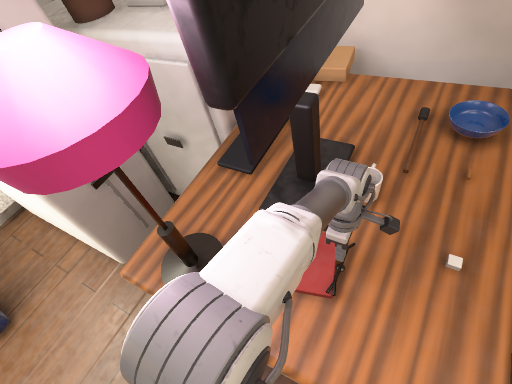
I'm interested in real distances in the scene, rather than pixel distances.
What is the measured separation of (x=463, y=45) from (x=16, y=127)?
140.3 centimetres

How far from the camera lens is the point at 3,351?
5.087ft

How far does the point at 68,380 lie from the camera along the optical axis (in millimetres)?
1396

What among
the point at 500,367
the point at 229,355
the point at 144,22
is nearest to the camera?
the point at 229,355

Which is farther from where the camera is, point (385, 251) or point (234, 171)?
point (234, 171)

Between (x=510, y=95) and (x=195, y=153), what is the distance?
121.2 cm

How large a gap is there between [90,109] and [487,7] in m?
1.300

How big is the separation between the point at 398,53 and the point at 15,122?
4.493ft

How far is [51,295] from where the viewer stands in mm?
1709

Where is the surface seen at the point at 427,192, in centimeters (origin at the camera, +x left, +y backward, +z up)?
(-46.5, -78.9, -0.1)

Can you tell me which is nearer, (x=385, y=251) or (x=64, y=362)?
(x=385, y=251)

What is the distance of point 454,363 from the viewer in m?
0.551

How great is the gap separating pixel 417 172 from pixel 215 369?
841 mm

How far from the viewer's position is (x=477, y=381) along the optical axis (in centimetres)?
52.9

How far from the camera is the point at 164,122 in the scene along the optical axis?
131.3cm

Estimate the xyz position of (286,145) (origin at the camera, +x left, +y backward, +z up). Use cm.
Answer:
(-10.6, -100.9, 16.1)

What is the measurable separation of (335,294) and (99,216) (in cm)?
128.2

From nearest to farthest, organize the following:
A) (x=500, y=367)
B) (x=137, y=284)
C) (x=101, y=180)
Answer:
(x=500, y=367), (x=137, y=284), (x=101, y=180)

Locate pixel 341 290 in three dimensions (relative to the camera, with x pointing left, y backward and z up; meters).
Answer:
(-0.198, -0.673, -0.228)

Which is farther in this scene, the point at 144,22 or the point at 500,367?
the point at 144,22

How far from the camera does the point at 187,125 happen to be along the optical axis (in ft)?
4.071

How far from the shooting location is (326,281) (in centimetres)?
67.1

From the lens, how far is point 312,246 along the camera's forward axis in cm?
27.2
